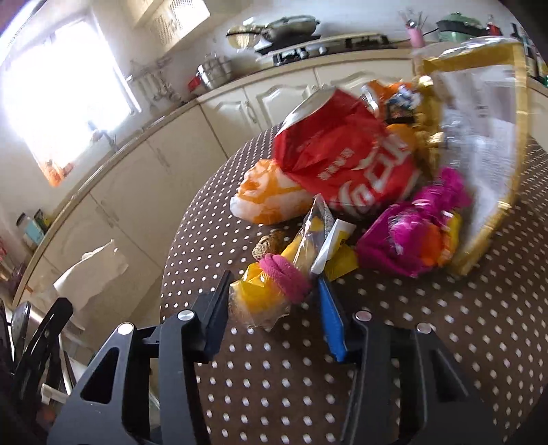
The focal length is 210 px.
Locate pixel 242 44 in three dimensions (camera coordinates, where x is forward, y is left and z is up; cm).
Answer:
(113.0, 22.6, 132.9)

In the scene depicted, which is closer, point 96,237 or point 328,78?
point 328,78

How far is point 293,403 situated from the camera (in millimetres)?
76

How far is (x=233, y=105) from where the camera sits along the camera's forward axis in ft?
3.36

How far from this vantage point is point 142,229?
1029mm

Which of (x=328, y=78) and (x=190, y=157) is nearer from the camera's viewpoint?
(x=328, y=78)

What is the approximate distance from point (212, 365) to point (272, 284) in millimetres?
65

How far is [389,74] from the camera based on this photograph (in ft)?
1.72

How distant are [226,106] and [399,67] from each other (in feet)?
3.01

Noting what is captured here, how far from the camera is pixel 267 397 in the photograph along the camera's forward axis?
81 mm

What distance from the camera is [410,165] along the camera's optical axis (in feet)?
0.36

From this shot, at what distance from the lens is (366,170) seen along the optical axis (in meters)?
0.12

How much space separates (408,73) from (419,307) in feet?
2.59

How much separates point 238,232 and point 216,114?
1214mm

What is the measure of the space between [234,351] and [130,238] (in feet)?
3.78

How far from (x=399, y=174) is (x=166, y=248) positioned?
130.3 cm

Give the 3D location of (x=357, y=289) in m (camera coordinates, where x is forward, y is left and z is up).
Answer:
(0.110, -0.048, -0.038)

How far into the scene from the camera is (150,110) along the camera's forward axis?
1331 mm

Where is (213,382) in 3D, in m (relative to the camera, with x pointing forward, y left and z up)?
(0.094, 0.035, -0.093)

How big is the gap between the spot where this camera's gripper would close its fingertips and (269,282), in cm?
2.2

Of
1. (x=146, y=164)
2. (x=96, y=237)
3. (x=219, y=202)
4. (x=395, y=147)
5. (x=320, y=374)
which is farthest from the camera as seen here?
(x=146, y=164)

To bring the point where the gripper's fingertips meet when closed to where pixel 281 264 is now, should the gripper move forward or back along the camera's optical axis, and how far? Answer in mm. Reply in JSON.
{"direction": "back", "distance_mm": 19}

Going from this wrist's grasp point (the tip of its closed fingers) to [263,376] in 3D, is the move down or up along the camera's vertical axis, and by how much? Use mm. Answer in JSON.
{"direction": "down", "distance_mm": 45}

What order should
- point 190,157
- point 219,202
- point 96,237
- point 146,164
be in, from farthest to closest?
point 190,157
point 146,164
point 96,237
point 219,202

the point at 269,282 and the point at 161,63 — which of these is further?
the point at 161,63

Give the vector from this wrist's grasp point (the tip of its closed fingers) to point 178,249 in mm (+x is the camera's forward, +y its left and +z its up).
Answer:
(69, 97, 10)

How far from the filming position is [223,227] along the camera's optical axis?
0.19 meters
